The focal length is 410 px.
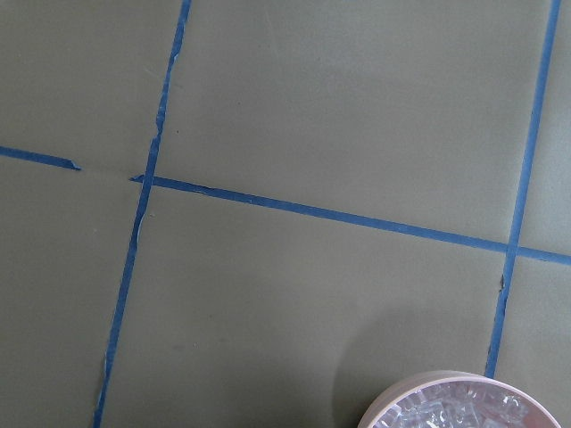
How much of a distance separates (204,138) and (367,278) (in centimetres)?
23.5

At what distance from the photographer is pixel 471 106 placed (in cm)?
45.4

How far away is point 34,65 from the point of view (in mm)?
455

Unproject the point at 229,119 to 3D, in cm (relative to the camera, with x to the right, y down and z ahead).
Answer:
(-6.3, -10.3, 45.4)

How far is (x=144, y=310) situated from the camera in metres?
0.448

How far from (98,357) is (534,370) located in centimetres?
47.3

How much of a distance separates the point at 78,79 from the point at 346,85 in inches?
11.63

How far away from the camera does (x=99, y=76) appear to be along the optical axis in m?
0.455

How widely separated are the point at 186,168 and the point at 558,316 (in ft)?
1.433

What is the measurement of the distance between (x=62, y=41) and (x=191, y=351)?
0.371m

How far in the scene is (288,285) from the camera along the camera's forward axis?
17.68 inches

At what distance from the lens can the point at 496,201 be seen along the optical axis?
451 mm

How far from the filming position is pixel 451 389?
392 mm

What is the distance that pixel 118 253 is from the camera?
449 millimetres

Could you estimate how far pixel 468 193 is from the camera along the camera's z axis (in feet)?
1.482

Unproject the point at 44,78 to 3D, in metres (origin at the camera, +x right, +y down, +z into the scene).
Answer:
(-0.268, -0.149, 0.455)

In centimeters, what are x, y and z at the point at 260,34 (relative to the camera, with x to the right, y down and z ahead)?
(-2.8, -19.8, 45.7)

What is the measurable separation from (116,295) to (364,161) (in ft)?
1.008
